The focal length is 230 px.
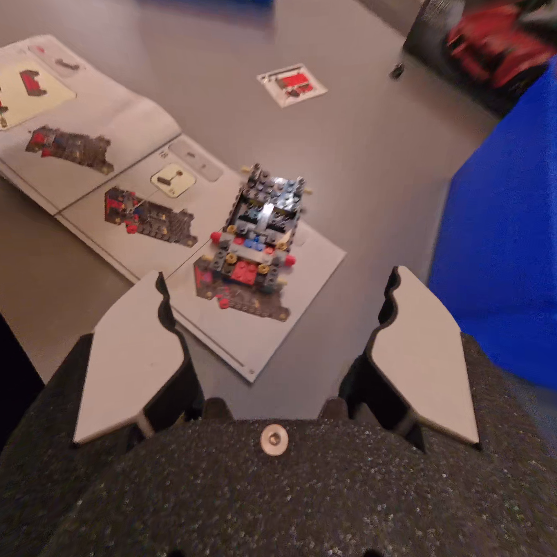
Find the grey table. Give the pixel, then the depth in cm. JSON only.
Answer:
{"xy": [361, 150], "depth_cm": 25.3}

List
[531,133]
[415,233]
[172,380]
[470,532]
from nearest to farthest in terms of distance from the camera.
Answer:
[470,532] → [172,380] → [531,133] → [415,233]

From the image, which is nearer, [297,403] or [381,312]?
[381,312]

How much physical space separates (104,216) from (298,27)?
358 mm

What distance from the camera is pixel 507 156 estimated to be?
17.0cm

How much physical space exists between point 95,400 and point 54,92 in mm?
298

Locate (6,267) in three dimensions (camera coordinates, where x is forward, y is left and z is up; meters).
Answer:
(0.159, 0.185, 0.008)

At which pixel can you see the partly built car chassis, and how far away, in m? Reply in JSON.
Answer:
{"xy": [259, 229], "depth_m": 0.188}

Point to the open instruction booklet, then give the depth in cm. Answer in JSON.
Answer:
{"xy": [126, 168], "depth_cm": 19.7}

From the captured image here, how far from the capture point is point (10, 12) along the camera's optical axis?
0.787 feet

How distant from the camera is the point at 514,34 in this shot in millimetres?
261

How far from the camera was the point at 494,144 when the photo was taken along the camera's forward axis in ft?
0.647

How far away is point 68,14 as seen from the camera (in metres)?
0.253

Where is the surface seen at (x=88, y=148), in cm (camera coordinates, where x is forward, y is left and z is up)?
(19.5, 15.9, 10.8)

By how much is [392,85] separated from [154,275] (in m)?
0.377

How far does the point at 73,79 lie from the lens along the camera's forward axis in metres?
0.223

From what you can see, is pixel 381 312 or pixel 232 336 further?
pixel 232 336

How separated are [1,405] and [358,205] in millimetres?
293

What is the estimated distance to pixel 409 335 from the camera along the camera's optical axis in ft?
0.257

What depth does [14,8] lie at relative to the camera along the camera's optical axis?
0.243 m

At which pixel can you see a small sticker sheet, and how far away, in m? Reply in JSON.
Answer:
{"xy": [291, 84], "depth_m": 0.273}
